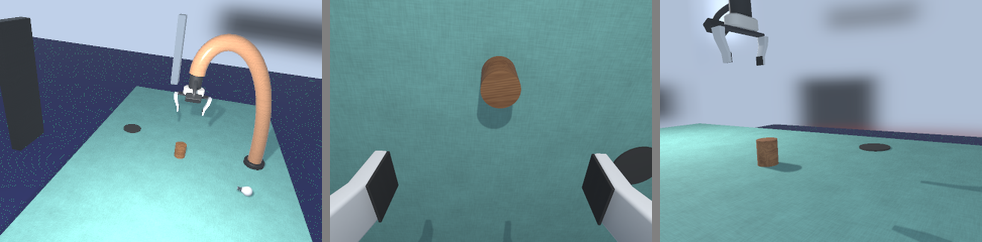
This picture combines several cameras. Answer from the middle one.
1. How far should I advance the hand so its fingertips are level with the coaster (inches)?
Roughly 9.5 inches
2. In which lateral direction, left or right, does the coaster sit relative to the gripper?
Right
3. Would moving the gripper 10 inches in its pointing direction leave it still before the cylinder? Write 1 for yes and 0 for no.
0
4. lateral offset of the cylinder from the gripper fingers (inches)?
Right 0.4 inches
